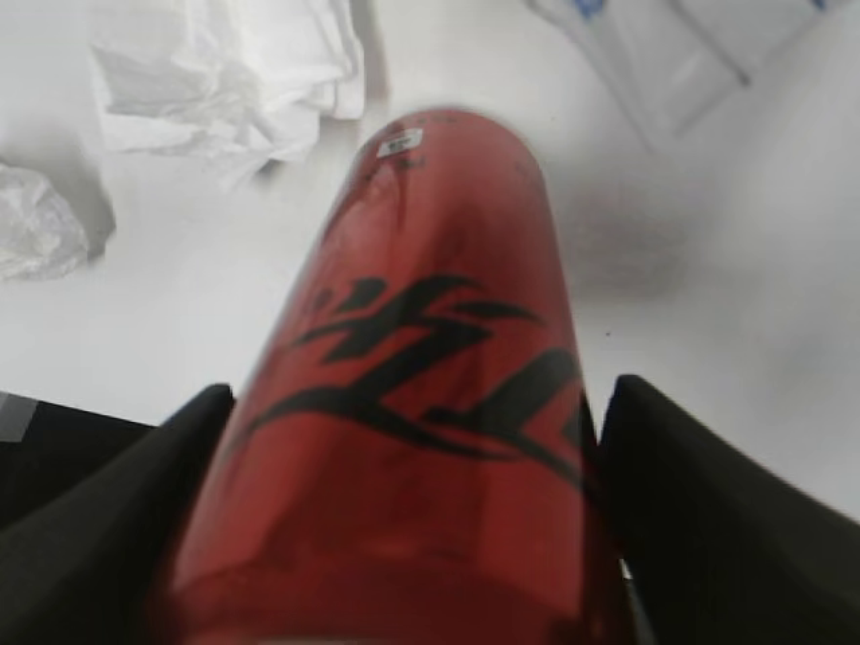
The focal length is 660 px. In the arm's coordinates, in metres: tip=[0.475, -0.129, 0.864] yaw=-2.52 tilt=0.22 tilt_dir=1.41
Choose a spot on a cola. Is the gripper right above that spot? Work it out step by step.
Cola: at (430, 337)
Going straight down, the gripper lands at: (463, 241)
Error right in the picture ≈ 0.002 m
Error up in the picture ≈ 0.035 m (measured parallel to the ground, though from here the point appears below the landing spot)
Picture right, in the arm's axes = (cos(yaw), sin(yaw)) = (cos(-2.52), sin(-2.52)) = (-0.813, -0.582)
Picture up, in the arm's axes = (-sin(yaw), cos(yaw)) = (0.582, -0.813)
Move = error right × picture right + error up × picture up = 0.002 × (-0.813, -0.582) + 0.035 × (0.582, -0.813) = (0.019, -0.030) m
Goal = tip + move = (0.475, -0.129) + (0.019, -0.030) = (0.494, -0.159) m
Distance to move = √(0.019² + (-0.030)²) = 0.036 m
Lined up (within 0.02 m)? 0.036 ≥ 0.02, so no
